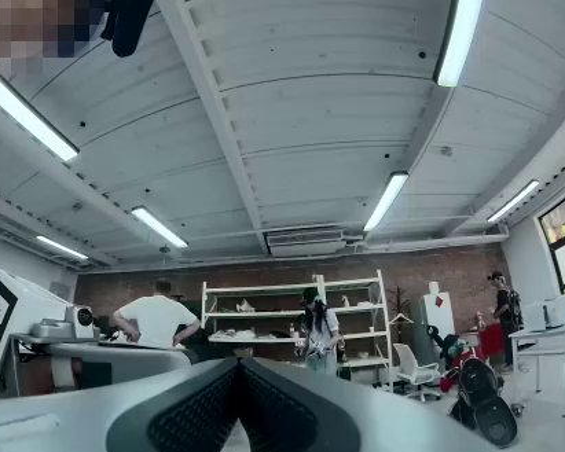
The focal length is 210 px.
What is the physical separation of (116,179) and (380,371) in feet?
16.061

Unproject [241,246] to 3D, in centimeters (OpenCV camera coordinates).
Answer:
(-84.2, 41.5, 421.8)

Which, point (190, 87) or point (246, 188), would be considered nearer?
point (190, 87)

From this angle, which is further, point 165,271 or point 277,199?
point 165,271

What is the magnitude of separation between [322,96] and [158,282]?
7.609 ft

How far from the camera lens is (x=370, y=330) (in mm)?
2904

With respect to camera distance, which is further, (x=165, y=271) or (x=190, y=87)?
(x=165, y=271)

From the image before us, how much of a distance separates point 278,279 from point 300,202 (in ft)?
5.442

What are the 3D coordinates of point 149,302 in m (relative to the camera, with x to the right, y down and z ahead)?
(-1.248, 0.708, 1.625)

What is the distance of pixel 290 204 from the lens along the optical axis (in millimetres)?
3079

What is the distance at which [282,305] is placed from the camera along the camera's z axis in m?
3.600

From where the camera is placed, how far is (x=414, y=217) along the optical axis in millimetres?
3673

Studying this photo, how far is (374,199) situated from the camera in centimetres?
313.1

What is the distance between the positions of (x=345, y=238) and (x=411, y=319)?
1.911 meters

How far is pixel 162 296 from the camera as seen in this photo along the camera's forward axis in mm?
1764

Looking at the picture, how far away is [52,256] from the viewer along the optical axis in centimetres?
320.6

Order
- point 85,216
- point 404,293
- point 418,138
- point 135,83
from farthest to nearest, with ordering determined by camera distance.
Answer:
point 404,293 → point 85,216 → point 418,138 → point 135,83

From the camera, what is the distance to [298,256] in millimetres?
4124

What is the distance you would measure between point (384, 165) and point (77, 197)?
4098 mm

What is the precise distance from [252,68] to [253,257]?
331.3 centimetres

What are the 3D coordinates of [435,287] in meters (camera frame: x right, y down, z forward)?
(2.672, 0.963, 3.219)

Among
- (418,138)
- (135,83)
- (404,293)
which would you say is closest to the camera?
(135,83)

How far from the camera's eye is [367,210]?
3.408 metres
